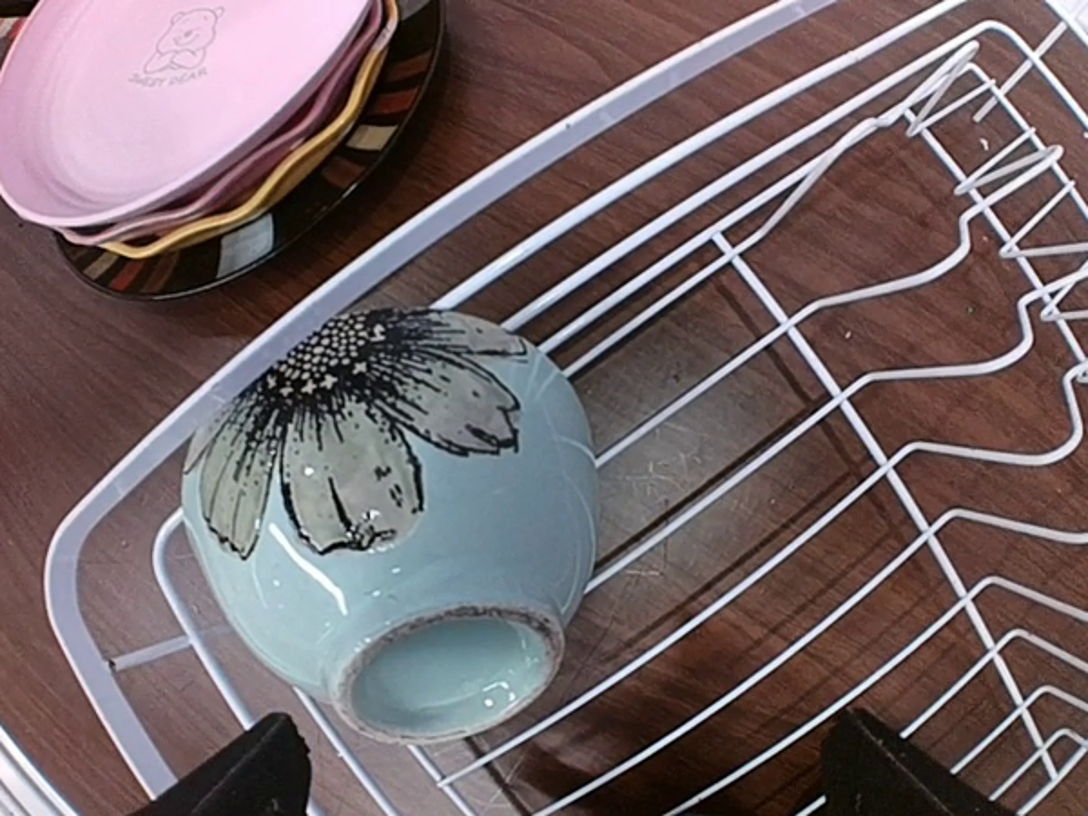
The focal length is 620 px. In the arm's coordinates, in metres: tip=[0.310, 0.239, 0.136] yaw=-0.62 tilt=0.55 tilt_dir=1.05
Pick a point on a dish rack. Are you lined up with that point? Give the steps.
Dish rack: at (940, 89)
Where the gripper would land: (587, 628)
Error right in the picture ≈ 0.178 m
Error up in the picture ≈ 0.230 m
Picture right, in the arm's axes = (cos(yaw), sin(yaw)) = (cos(-0.62), sin(-0.62)) = (0.814, -0.581)
Picture up, in the arm's axes = (-sin(yaw), cos(yaw)) = (0.581, 0.814)
Move = error right × picture right + error up × picture up = 0.178 × (0.814, -0.581) + 0.230 × (0.581, 0.814) = (0.279, 0.084) m
New position = tip + move = (0.310, 0.239) + (0.279, 0.084) = (0.589, 0.323) m
Length of the move = √(0.279² + 0.084²) = 0.291 m
Lined up (within 0.02 m)? 0.291 ≥ 0.02, so no
